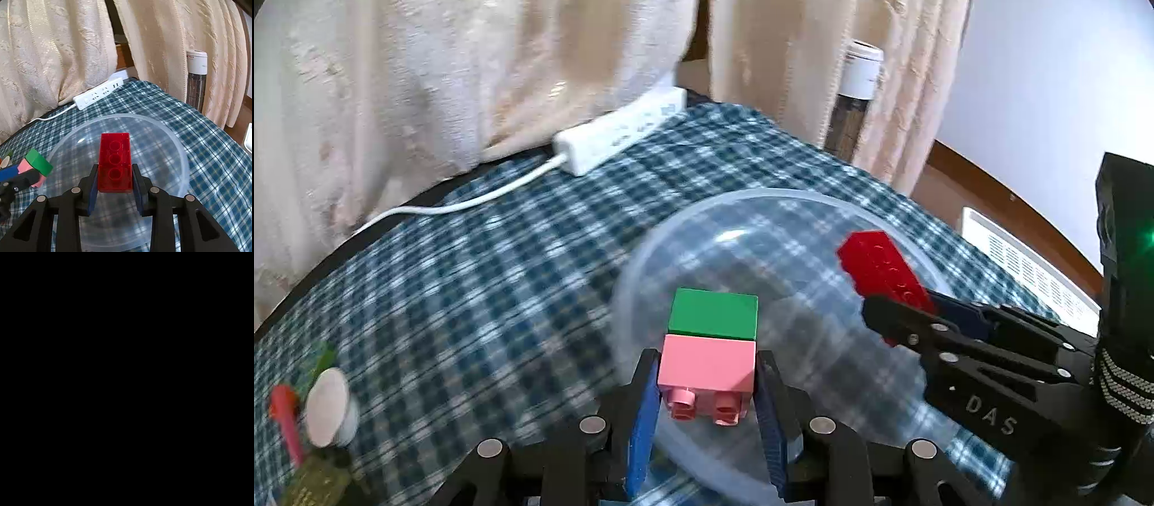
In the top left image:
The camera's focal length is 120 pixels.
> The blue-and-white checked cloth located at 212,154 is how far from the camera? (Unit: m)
It's about 0.155 m away.
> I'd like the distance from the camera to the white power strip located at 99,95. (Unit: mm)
About 386 mm from the camera.
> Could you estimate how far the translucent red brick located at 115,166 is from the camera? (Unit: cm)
It's about 11.1 cm away.
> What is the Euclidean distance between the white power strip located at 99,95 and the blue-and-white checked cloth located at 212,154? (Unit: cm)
36.0 cm or so.
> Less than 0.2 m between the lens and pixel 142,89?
No.
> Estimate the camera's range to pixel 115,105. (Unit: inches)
Maybe 13.2 in.
